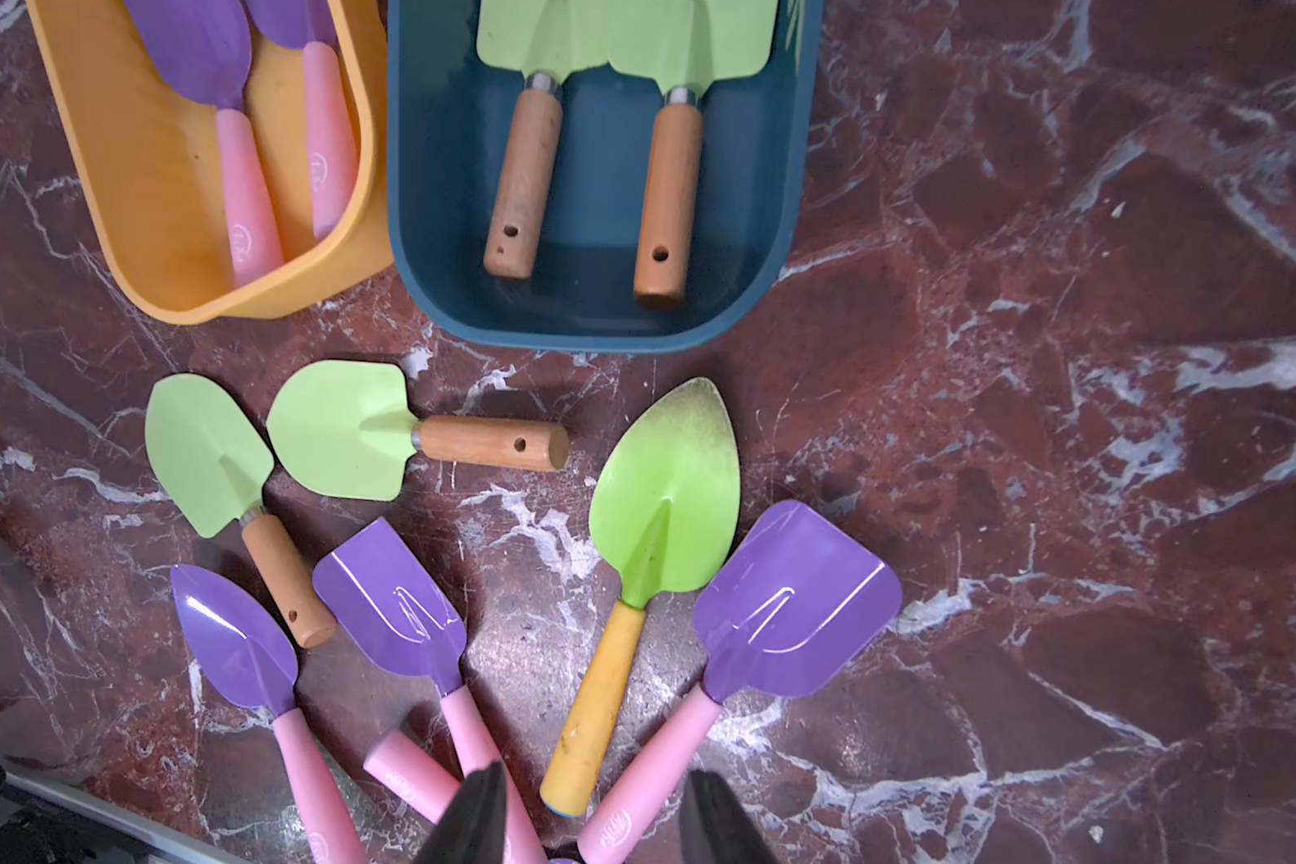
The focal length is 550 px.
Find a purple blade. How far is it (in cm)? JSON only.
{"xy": [802, 595], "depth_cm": 25.6}
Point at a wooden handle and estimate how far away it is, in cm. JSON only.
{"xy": [529, 445], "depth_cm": 26.4}
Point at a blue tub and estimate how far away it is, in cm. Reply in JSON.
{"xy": [572, 308], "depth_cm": 28.1}
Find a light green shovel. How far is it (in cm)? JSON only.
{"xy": [666, 500], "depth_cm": 28.1}
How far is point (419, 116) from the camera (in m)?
0.243
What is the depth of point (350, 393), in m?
0.321
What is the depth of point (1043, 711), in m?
0.250
